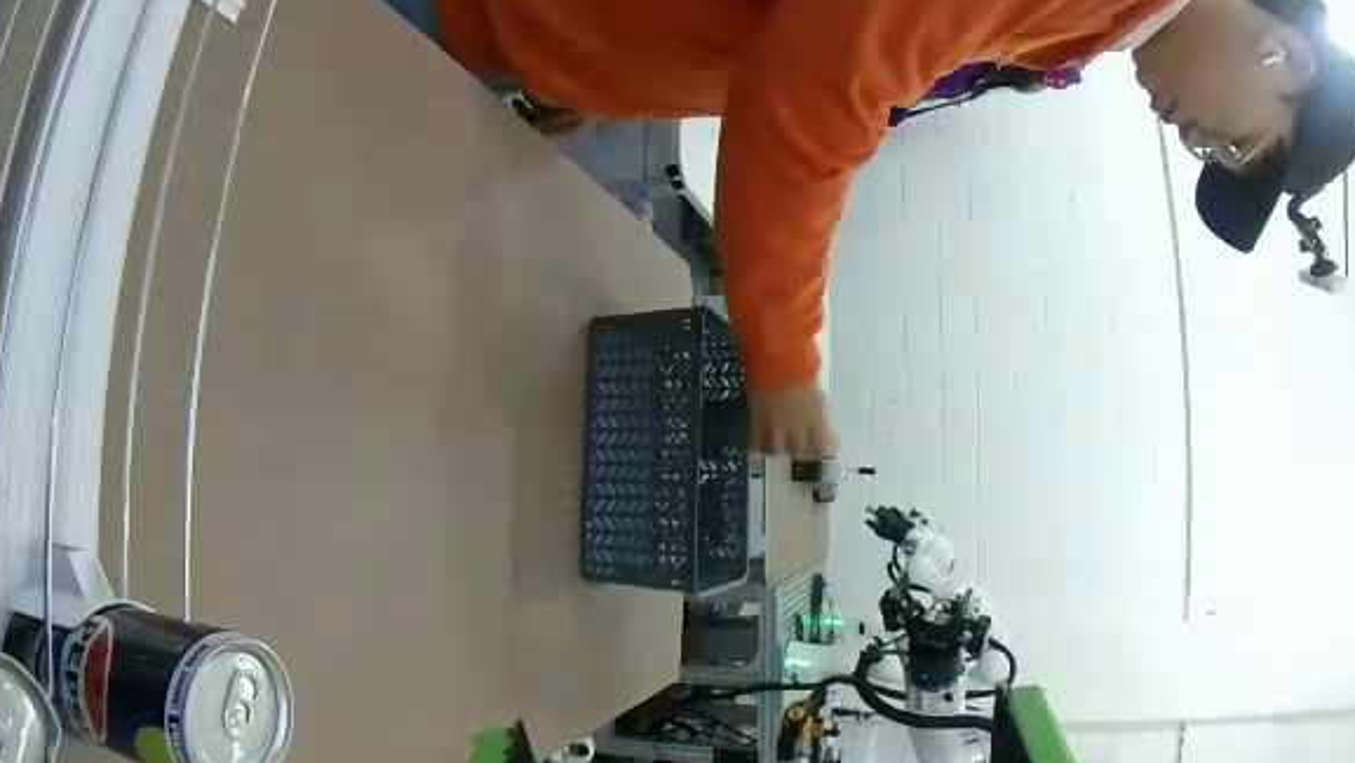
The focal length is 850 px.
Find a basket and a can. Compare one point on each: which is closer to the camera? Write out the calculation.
Basket: at (668, 397), depth ≈ 84.3 cm
Can: at (189, 698), depth ≈ 22.3 cm
Comparison: 22.3 < 84.3
Closer: can
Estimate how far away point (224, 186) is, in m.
0.380
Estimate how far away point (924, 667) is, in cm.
105.6
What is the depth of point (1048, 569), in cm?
439.9
